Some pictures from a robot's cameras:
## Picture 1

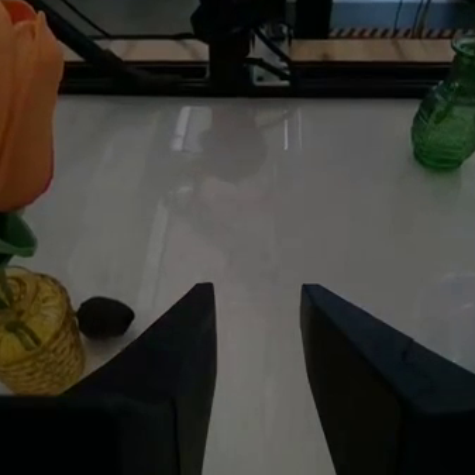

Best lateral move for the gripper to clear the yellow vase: right.
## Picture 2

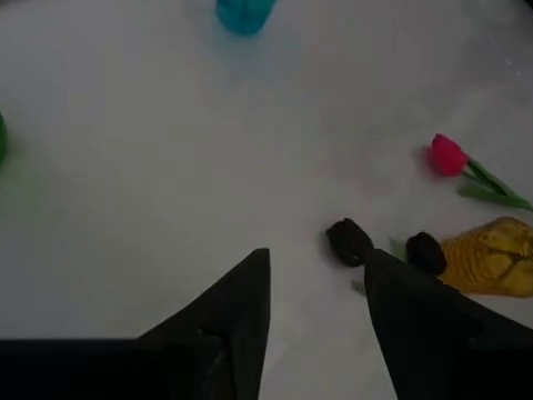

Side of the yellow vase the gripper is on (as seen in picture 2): left
